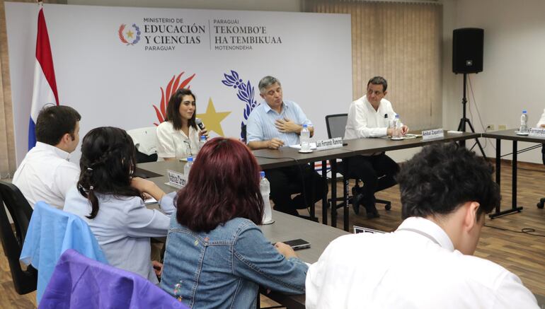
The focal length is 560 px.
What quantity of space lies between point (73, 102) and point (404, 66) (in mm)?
4389

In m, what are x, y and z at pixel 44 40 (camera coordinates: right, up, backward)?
(-1.95, 0.98, -4.81)

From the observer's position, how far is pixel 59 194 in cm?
260

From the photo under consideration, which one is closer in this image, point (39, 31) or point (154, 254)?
point (154, 254)

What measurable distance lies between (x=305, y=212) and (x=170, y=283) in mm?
3827

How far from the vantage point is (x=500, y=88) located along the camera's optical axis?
7617 millimetres

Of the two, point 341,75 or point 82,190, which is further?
point 341,75

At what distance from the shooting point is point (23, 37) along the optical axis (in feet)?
15.8

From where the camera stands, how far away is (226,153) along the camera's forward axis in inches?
63.3

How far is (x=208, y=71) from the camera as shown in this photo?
229 inches

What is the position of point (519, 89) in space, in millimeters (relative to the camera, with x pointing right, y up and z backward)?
(3254, 857, -7387)

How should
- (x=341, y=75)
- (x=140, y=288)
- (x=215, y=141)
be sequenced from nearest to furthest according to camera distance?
(x=140, y=288), (x=215, y=141), (x=341, y=75)

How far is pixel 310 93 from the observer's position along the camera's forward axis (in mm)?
6477

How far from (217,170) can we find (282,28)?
489 cm

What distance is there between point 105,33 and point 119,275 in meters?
4.44

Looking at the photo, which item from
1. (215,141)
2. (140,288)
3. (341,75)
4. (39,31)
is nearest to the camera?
(140,288)

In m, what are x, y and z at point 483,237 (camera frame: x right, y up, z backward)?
(1.66, -0.65, -4.40)

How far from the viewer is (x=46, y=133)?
2693mm

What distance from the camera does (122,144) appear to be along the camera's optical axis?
2.09 metres

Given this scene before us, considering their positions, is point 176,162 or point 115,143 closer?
point 115,143

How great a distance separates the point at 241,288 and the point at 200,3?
4.82 m

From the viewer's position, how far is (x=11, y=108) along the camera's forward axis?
4.91m

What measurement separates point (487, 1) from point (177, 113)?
206 inches
